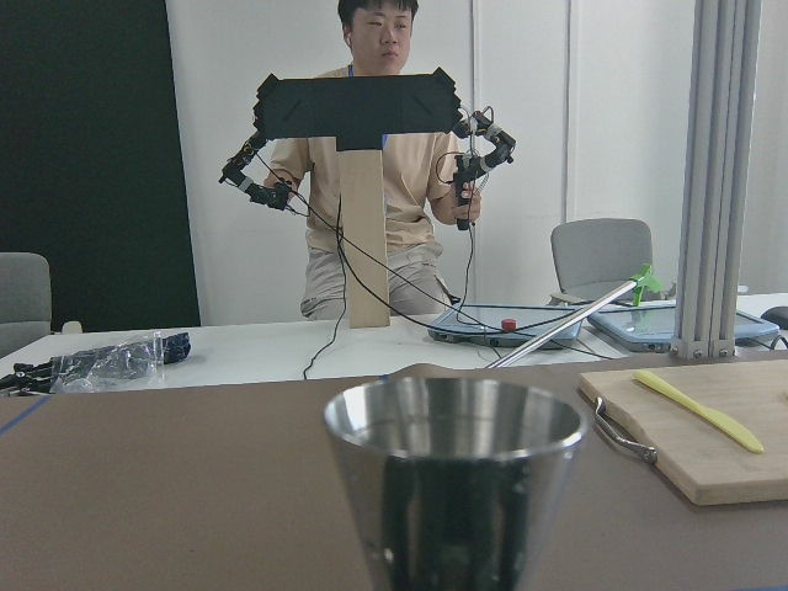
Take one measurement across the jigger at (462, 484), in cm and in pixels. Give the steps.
Actual size: about 8.5 cm
Edge pixels: (345, 484), (564, 484)
Apparent size = 564 - 345 = 219 px
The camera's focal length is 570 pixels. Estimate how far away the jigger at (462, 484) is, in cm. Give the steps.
Distance = focal length * actual size / apparent size = 570 * 8.5 / 219 = 22.1 cm
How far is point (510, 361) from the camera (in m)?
0.966
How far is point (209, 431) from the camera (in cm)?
56.8
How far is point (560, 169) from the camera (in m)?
2.612
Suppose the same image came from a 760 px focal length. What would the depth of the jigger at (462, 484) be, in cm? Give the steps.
Distance = focal length * actual size / apparent size = 760 * 8.5 / 219 = 29.5 cm
